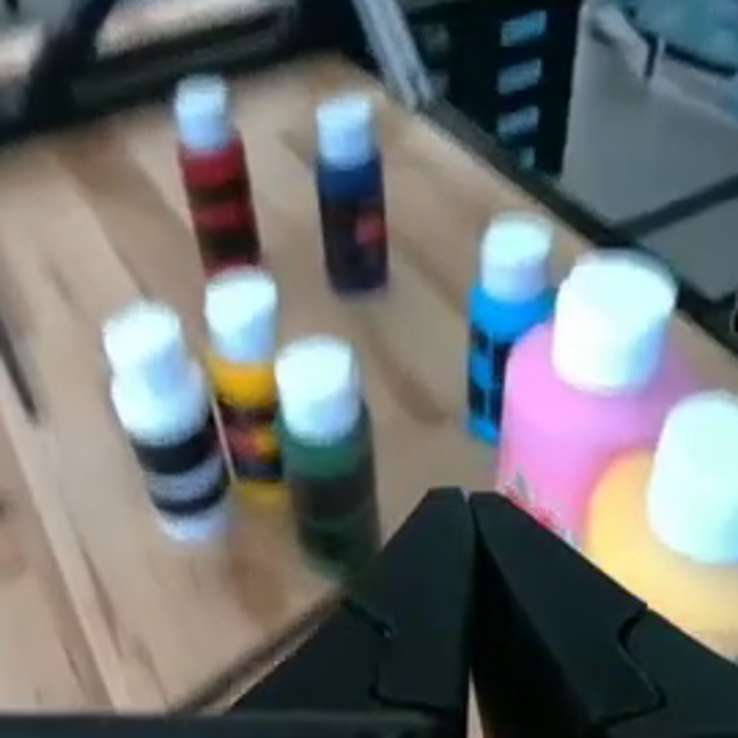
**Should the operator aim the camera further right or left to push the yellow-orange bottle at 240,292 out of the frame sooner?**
Right

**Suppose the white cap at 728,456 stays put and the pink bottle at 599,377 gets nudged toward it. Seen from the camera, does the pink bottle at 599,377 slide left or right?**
Right

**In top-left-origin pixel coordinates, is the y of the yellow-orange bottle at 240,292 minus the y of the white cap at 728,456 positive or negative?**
Negative

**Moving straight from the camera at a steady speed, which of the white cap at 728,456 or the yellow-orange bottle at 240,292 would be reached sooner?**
The white cap

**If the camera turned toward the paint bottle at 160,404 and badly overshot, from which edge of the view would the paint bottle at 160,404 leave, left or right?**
Right

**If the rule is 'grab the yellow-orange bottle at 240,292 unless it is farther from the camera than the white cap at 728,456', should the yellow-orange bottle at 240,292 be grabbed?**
No

